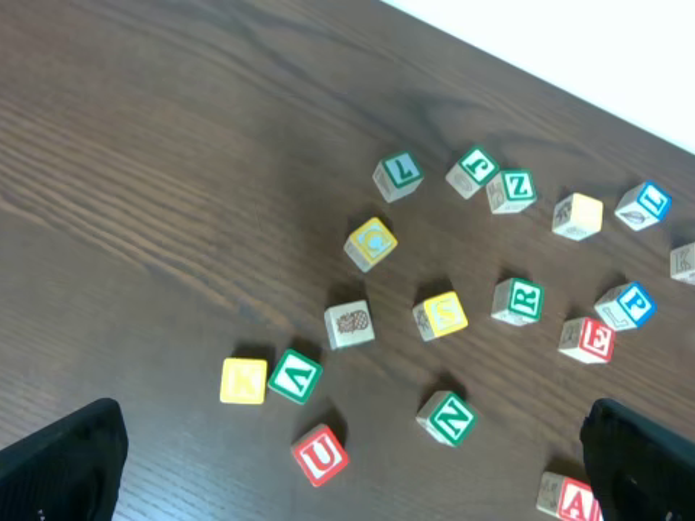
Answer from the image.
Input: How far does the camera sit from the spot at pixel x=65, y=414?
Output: 33.4 centimetres
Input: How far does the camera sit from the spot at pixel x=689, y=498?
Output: 6.6 centimetres
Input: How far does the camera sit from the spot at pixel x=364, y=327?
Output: 35.7 centimetres
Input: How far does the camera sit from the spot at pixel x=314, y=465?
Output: 32.6 centimetres
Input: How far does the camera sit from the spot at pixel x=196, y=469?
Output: 33.9 centimetres
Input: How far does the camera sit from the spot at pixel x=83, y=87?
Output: 40.5 centimetres
